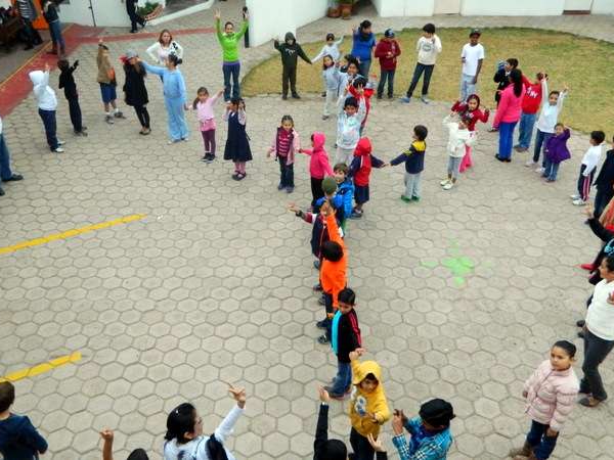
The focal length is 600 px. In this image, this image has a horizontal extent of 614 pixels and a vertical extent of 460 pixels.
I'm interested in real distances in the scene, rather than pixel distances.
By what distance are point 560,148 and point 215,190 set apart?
19.0ft

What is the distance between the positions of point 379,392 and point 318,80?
11.1m

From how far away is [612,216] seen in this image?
24.5ft

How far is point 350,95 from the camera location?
35.3ft

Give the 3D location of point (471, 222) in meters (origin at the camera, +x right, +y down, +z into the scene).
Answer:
(2.56, -0.12, 9.35)

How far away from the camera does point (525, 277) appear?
8173mm

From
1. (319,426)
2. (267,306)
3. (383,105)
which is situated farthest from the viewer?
(383,105)

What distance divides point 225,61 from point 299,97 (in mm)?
1871

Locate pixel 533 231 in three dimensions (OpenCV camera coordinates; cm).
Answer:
(344, 2, 912)

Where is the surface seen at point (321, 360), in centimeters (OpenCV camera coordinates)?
(17, 149, 681)

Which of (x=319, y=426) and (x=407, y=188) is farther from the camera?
(x=407, y=188)

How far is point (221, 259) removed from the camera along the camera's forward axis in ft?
27.8

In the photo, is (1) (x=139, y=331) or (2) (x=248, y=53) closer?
(1) (x=139, y=331)

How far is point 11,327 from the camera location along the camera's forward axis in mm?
7223

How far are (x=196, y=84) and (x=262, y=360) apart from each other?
9232 mm

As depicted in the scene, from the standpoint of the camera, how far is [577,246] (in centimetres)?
877

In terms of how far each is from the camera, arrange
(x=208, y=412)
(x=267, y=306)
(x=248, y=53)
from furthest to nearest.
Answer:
1. (x=248, y=53)
2. (x=267, y=306)
3. (x=208, y=412)

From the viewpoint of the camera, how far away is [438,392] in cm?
643

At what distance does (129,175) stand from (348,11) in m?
11.7

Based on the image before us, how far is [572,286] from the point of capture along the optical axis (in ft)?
26.2

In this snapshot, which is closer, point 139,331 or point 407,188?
point 139,331

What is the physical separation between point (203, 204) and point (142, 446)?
4657 millimetres

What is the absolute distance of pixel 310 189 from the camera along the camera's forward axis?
10.1 metres
